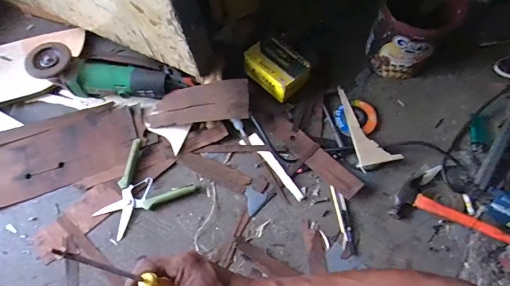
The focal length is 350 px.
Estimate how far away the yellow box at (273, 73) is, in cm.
70.8
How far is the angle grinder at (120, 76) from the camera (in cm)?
70.1
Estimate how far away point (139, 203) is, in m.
0.620
